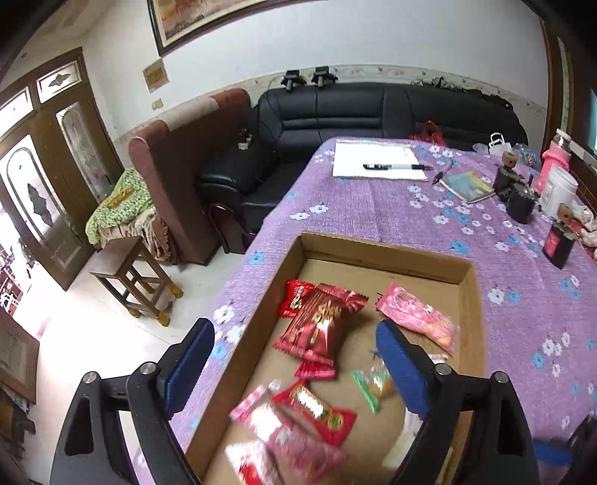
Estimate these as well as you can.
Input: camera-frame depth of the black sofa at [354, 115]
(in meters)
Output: 1.115 meters
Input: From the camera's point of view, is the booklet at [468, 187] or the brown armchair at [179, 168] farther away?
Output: The brown armchair
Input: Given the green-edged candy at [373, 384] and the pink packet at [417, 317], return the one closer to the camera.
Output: The green-edged candy
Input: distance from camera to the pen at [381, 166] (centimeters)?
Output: 40.8 centimeters
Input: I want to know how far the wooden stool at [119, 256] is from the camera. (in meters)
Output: 0.903 meters
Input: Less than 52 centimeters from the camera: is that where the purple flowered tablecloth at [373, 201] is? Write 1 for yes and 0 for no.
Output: 1
